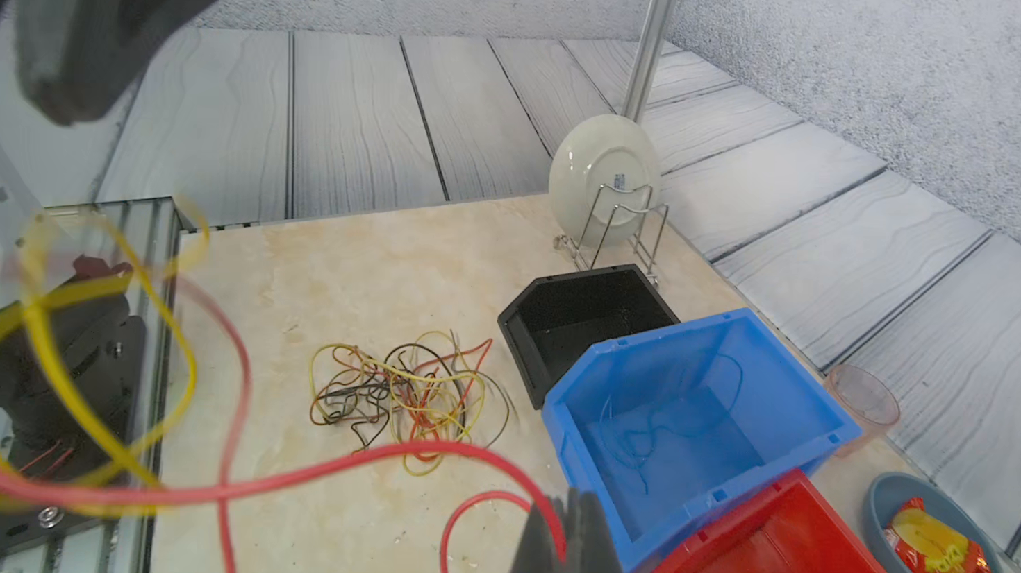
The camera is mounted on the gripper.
**Question:** What's the depth of the grey-blue bowl near (896, 486) in this frame?
**Answer:** 46.7 cm

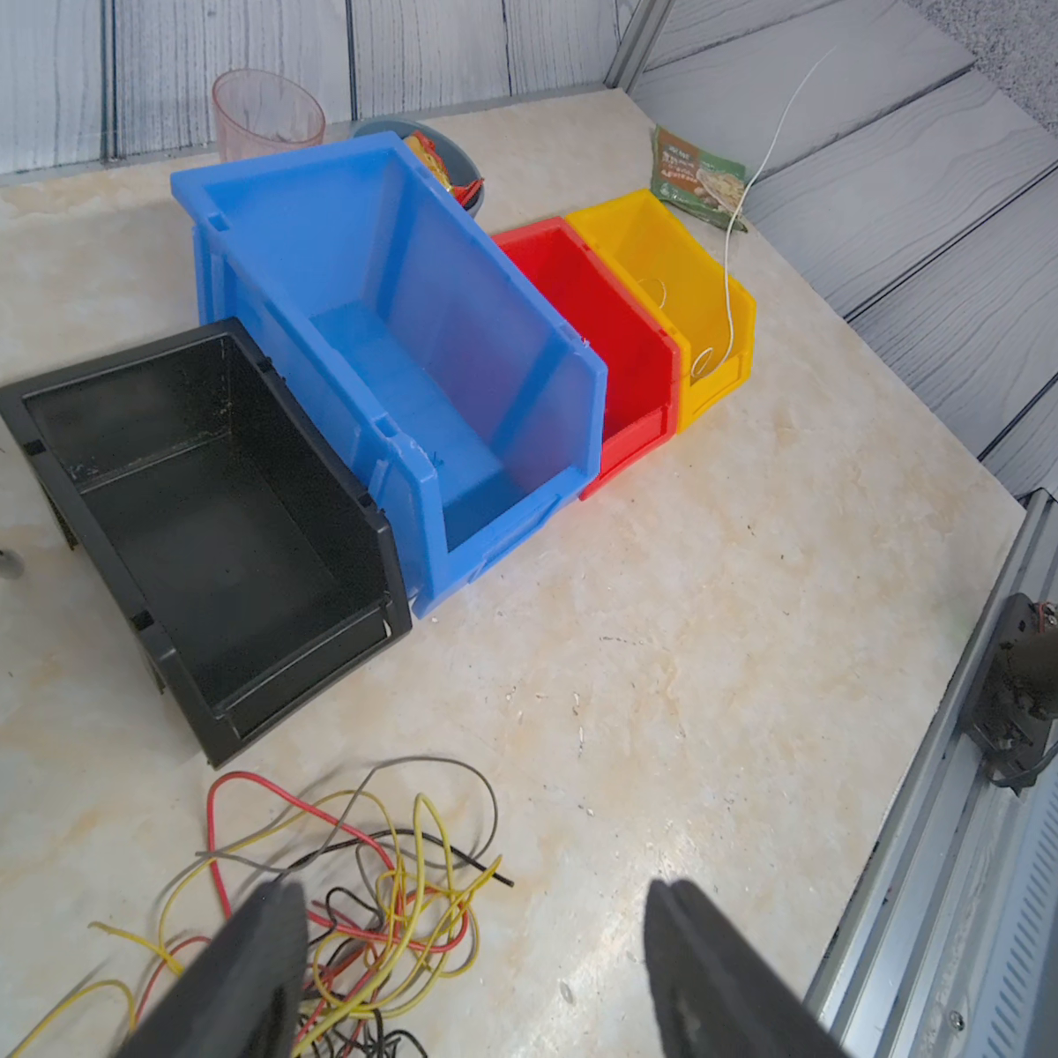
**Question:** What's the depth of the grey bowl near (459, 163) in this frame?
**Answer:** 49.9 cm

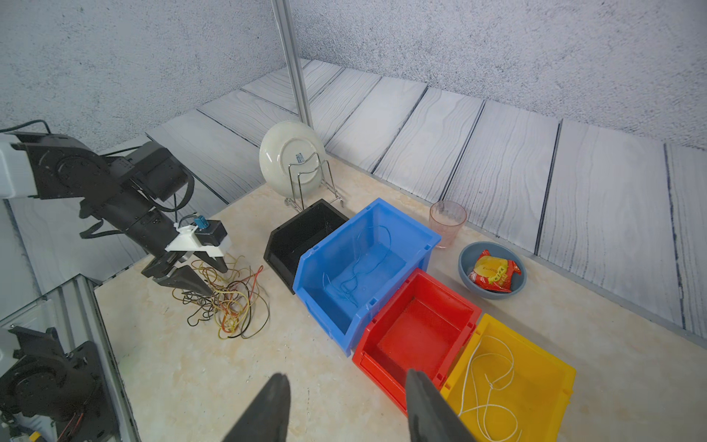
**Question:** What's the depth of the black bin near (298, 235) in this frame?
**Answer:** 56.6 cm

